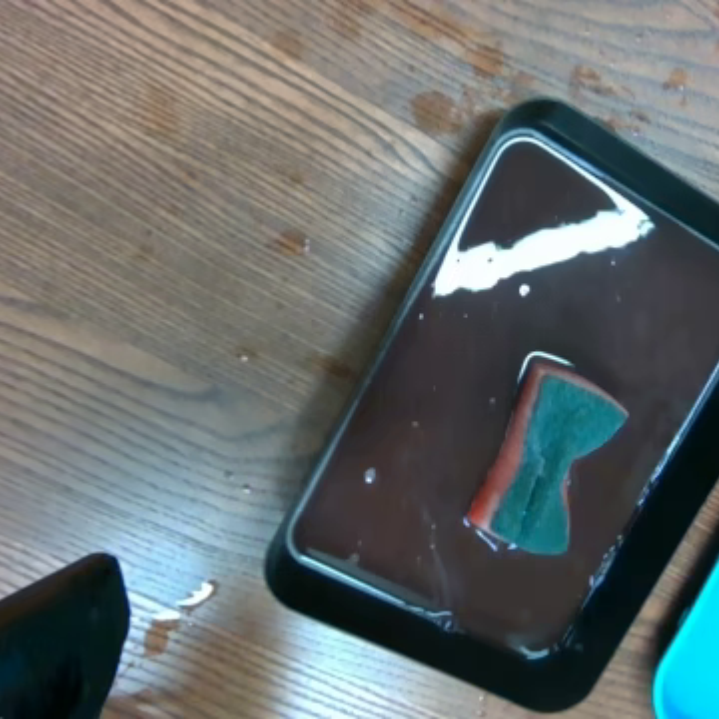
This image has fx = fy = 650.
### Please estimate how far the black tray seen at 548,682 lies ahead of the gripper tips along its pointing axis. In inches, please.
6.9

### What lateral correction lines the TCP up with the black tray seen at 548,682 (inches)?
2.3 to the right

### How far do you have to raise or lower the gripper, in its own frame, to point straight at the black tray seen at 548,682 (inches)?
9.7 down

